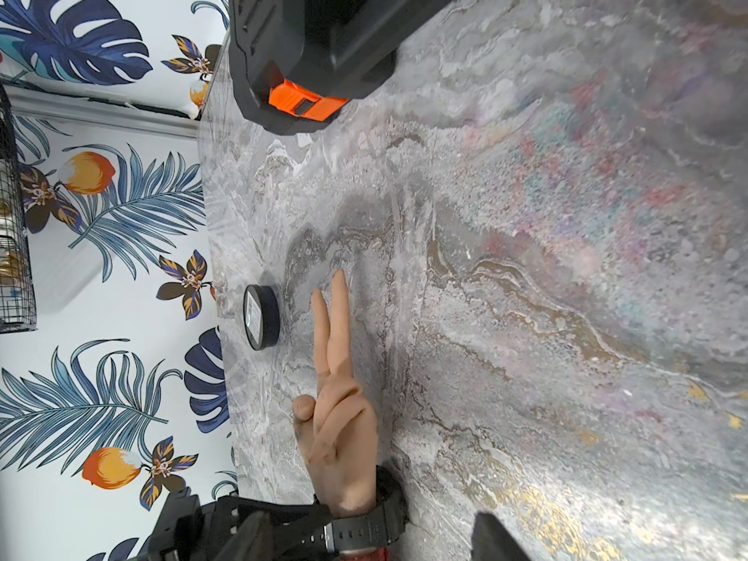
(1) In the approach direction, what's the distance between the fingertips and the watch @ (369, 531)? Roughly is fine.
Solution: 0.11 m
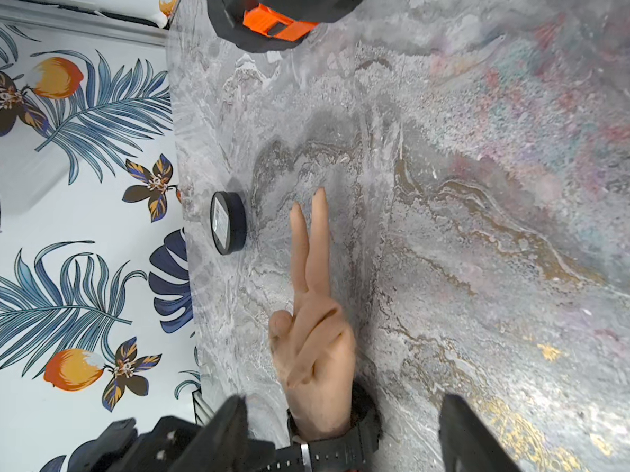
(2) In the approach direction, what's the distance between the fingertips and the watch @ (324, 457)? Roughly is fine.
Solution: 0.09 m
